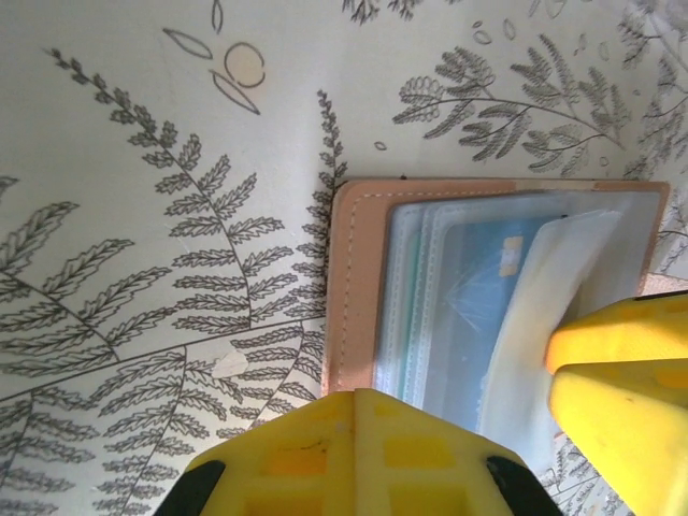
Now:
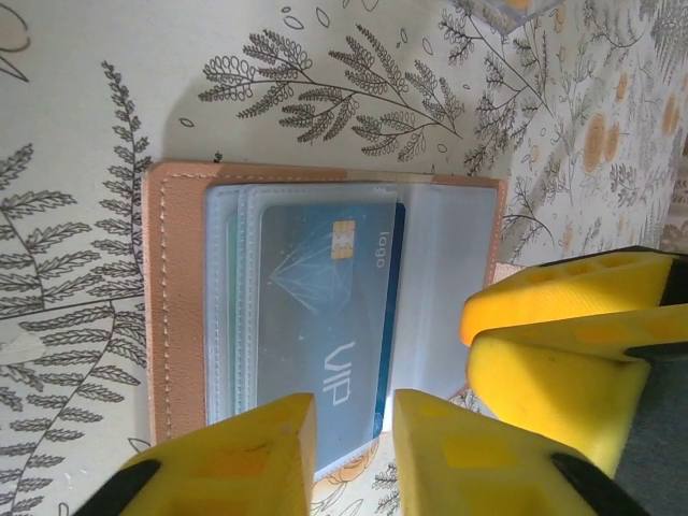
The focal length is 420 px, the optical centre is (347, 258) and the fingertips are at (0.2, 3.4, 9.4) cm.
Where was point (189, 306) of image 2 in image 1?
[365, 327]
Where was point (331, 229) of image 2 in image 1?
[502, 246]
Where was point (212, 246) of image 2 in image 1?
[395, 266]
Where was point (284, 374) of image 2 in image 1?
[446, 395]
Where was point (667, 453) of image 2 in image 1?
out of view
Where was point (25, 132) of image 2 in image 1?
[252, 162]
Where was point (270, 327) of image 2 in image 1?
[439, 349]
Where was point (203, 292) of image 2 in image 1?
[379, 314]
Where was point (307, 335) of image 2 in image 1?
[470, 355]
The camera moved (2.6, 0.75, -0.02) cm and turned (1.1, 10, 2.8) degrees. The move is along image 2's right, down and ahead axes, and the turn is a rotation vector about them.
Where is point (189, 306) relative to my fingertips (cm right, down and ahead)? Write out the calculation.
In image 1: (365, 327)
Lens distortion: small
With the camera's turn undone = (365, 327) rotated by (-1.1, -10, -2.8) degrees = (295, 337)
Shift in x = 295 - 189 = 106 px
Pixels from centre = 295 - 347 = -52 px
Depth = (focal length × move right - pixels from centre × move ahead) / shift = (420 × 2.6 - (-52) × (-0.02)) / 106 = (1092 - 1.04) / 106 = 1090.96 / 106 = 10.3 cm
Right of the camera = (x - centre x) × depth / focal length = (189 - 347) × 10.3 / 420 = -3.9 cm
Down from the camera = (y - centre y) × depth / focal length = (306 - 258) × 10.3 / 420 = 1.2 cm
Offset = (right, down, depth) - fingertips = (-3.9, 1.2, 10.3) - (0.2, 3.4, 9.4) = (-4.1, -2.2, 0.9) cm
Between the fingers? no
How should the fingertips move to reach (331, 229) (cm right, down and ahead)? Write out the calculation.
In image 1: (502, 246)
Lens distortion: small
With the camera's turn undone = (502, 246) rotated by (-1.1, -10, -2.8) degrees = (422, 249)
Shift in x = 422 - 331 = 91 px
Pixels from centre = 422 - 347 = 75 px
Depth = (focal length × move right - pixels from centre × move ahead) / shift = (420 × 2.6 - 75 × (-0.02)) / 91 = (1092 - (-1.5)) / 91 = 1093.5 / 91 = 12.0 cm
Right of the camera = (x - centre x) × depth / focal length = (331 - 347) × 12.0 / 420 = -0.5 cm
Down from the camera = (y - centre y) × depth / focal length = (229 - 258) × 12.0 / 420 = -0.8 cm
Offset = (right, down, depth) - fingertips = (-0.5, -0.8, 12.0) - (0.2, 3.4, 9.4) = (-0.7, -4.2, 2.6) cm
Between the fingers? no
